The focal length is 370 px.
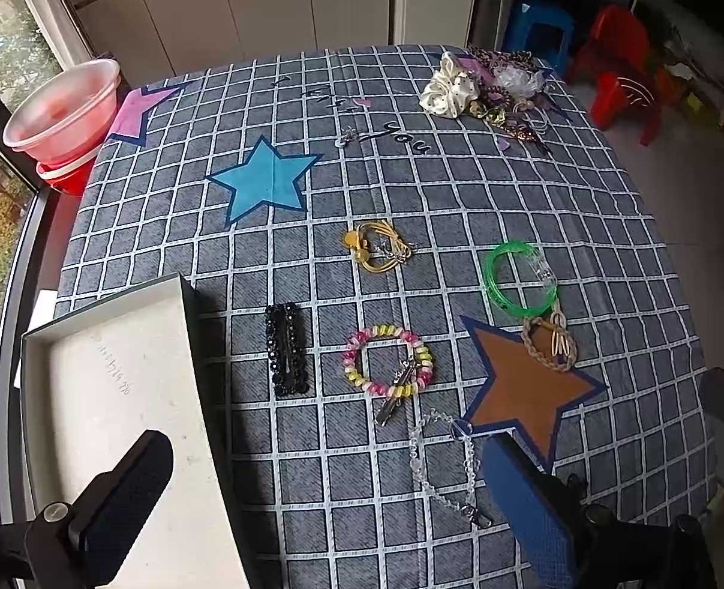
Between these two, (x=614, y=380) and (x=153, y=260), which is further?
(x=153, y=260)

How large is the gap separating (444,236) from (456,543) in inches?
11.17

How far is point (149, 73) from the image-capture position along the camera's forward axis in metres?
1.137

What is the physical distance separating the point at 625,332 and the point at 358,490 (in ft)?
1.044

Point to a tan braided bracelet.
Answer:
[549, 344]

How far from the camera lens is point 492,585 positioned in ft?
0.747

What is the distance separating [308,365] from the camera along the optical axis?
30.7cm

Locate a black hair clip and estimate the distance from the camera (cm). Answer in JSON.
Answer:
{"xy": [287, 357], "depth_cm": 30.7}

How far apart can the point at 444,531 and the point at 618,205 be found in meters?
0.444

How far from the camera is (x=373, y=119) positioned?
0.437 m

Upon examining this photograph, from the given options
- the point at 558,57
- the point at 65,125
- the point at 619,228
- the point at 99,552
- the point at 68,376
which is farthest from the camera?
the point at 558,57

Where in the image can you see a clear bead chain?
(441,470)

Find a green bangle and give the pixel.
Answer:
(519, 285)

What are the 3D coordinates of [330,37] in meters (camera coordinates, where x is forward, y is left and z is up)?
(1.223, 0.097, 1.035)

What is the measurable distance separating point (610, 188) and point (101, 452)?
0.677 metres

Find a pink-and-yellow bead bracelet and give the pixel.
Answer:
[387, 360]

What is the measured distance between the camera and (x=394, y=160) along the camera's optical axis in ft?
1.341

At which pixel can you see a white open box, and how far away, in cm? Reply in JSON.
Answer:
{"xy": [123, 398], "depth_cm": 28.3}

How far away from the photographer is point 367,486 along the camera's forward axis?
0.267m

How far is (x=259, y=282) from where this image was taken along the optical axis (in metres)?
0.341

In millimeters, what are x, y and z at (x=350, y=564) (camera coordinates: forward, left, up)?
(238, 4, -213)

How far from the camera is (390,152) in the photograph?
1.358 feet

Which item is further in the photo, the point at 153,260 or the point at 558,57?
the point at 558,57
